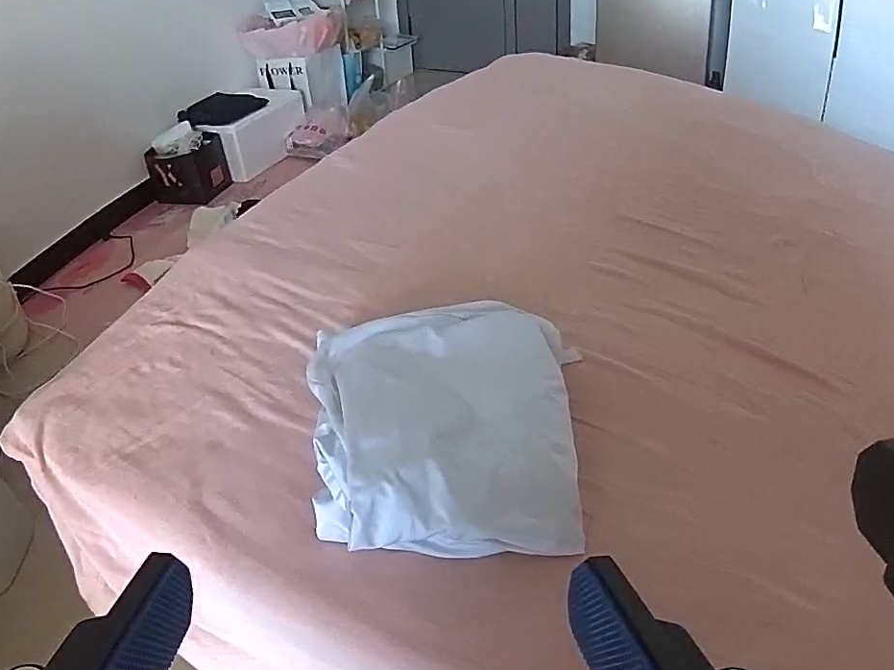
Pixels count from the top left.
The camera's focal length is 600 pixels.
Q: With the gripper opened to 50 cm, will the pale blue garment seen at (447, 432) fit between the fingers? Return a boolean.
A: true
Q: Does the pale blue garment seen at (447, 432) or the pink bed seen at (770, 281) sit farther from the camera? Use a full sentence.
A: Of the pale blue garment seen at (447, 432) and the pink bed seen at (770, 281), the camera is farther from the pink bed.
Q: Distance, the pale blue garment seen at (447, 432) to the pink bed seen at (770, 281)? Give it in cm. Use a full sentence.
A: The distance from the pale blue garment seen at (447, 432) to the pink bed seen at (770, 281) is 51.8 cm.
